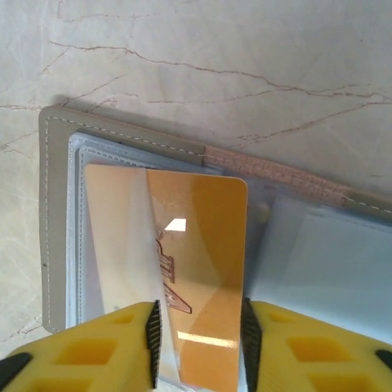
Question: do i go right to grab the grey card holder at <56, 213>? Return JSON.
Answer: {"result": false}

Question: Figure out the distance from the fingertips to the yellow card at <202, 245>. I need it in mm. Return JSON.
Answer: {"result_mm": 21}

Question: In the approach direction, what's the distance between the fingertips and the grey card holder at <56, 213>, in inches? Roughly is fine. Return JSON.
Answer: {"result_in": 2}

